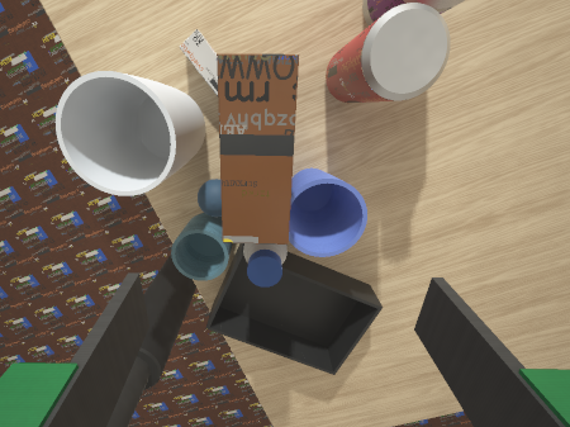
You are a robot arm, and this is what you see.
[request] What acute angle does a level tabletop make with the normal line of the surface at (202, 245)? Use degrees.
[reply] Approximately 89 degrees.
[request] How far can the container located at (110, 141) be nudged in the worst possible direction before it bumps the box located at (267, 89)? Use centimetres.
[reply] Approximately 4cm.
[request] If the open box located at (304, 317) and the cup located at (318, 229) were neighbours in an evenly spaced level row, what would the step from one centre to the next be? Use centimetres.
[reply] Approximately 15cm.
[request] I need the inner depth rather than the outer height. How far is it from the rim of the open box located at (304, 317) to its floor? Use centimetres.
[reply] Approximately 4cm.
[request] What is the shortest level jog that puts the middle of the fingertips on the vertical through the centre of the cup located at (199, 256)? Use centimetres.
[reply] Approximately 12cm.
